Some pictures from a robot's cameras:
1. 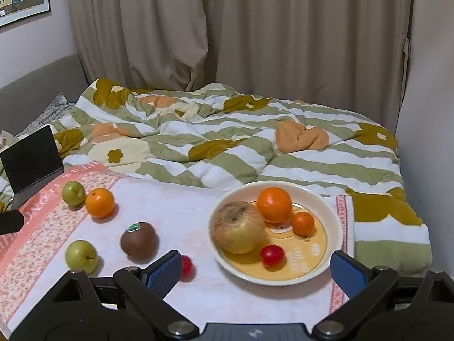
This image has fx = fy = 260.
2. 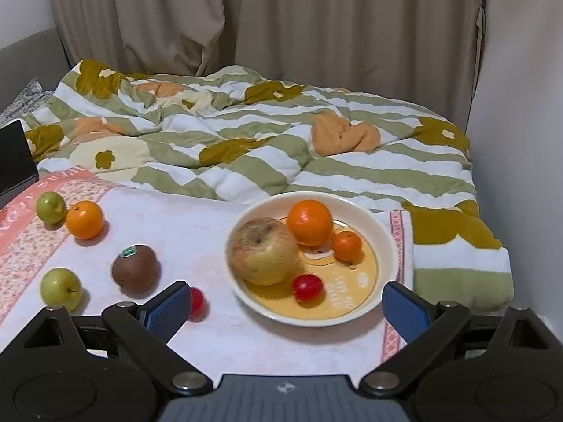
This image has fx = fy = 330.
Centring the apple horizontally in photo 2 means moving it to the right.
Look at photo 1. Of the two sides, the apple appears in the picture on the left.
